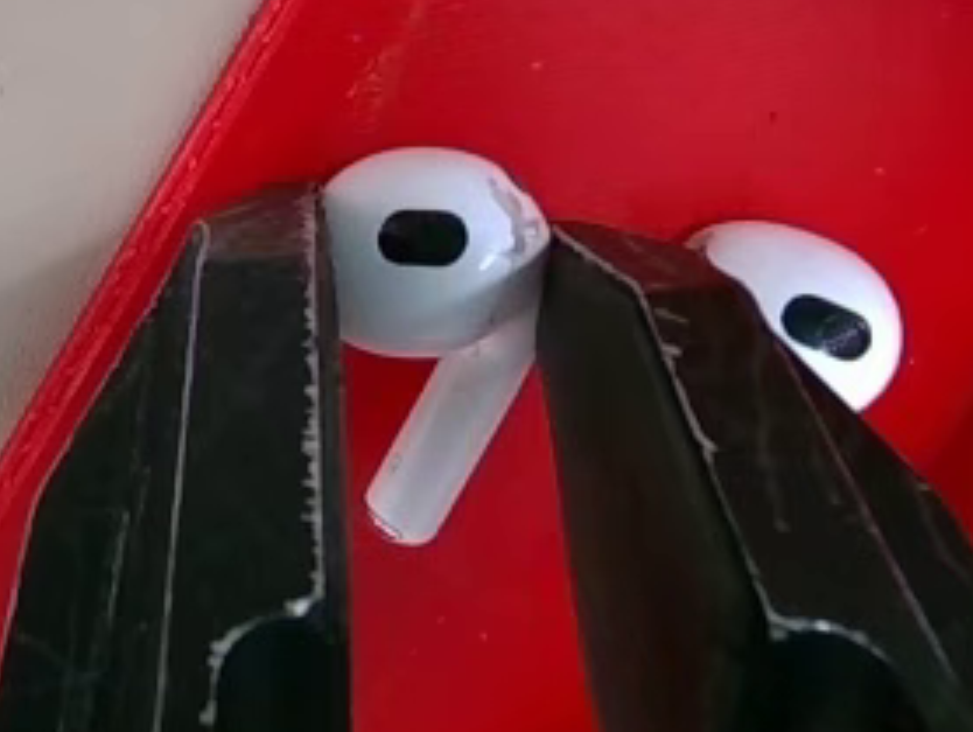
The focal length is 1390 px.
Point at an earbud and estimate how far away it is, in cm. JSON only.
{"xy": [817, 292], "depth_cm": 10.7}
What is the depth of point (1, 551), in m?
0.110
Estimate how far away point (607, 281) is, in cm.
8.9
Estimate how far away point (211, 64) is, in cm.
10.1
